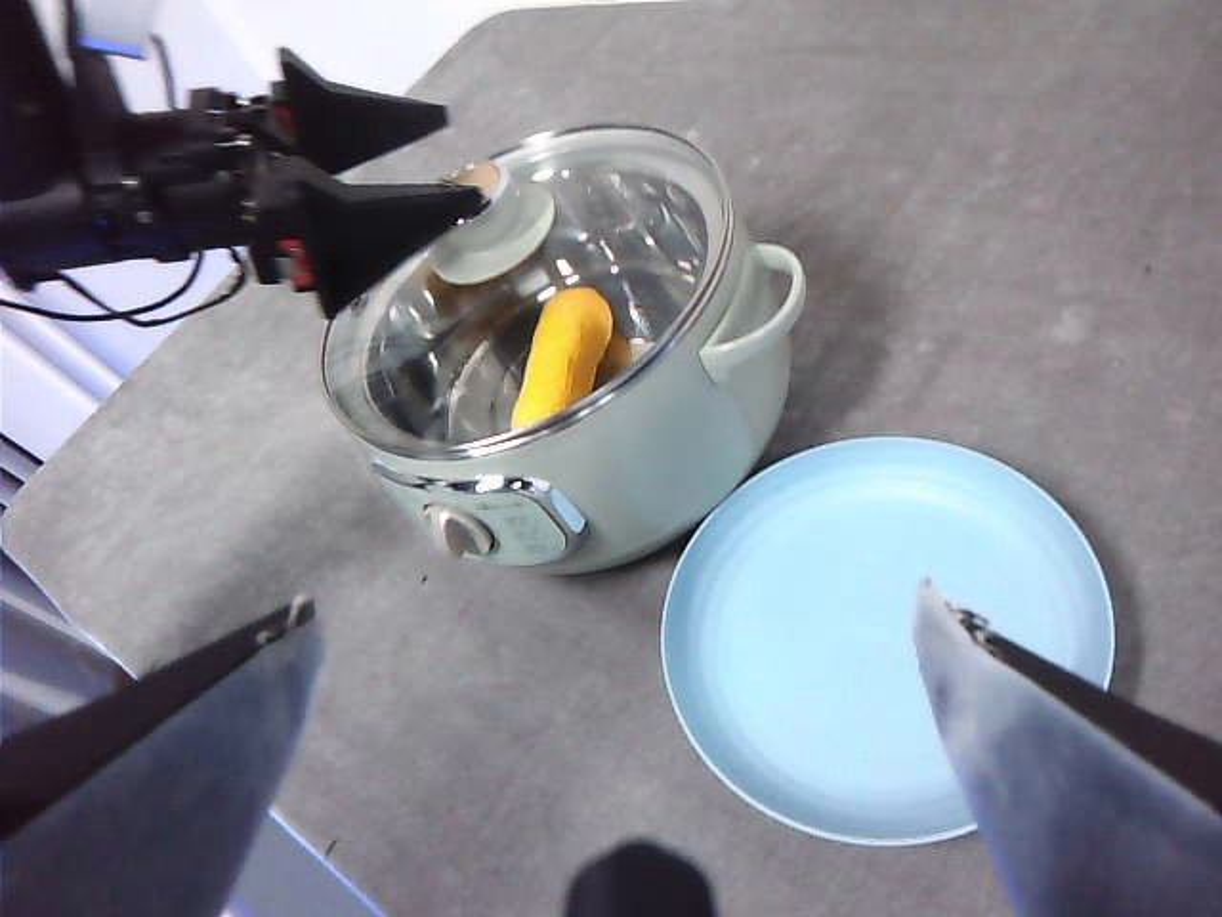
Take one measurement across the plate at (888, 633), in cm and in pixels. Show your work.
Physical span ≈ 20.0 cm
Edge pixels: (732, 790), (1024, 477)
Apparent span = √((1024 − 732)² + (790 − 477)²) = 428 px
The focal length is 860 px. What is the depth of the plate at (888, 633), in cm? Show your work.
Depth = focal length × physical span / apparent span = 860 × 20.0 / 428 = 40.2 cm
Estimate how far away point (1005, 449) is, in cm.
44.8
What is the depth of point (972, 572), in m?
0.411
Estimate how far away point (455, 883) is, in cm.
42.3
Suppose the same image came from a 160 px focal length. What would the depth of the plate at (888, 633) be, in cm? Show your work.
Depth = focal length × physical span / apparent span = 160 × 20.0 / 428 = 7.5 cm
